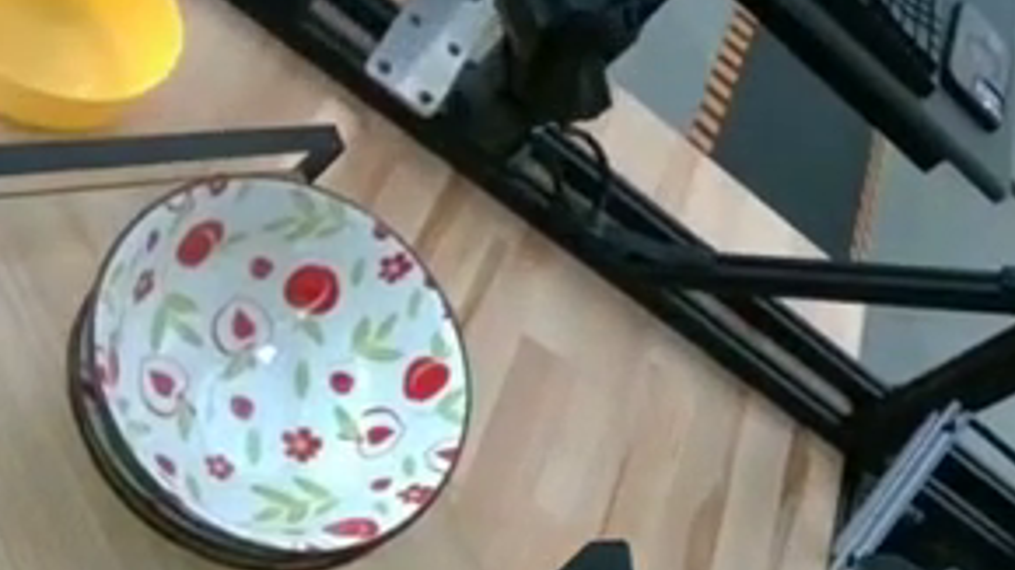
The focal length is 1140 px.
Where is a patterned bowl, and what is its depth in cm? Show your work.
Position in the image: (278, 361)
Endpoints: (82, 374), (467, 374)
Apparent size = 467 − 82 = 385 px
True size ≈ 11.8 cm
Distance from the camera = focal length × true size ÷ apparent size = 1140 × 11.8 ÷ 385 = 34.9 cm
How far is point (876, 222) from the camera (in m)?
2.60
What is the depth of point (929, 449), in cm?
82.0
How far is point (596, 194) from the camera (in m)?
0.77
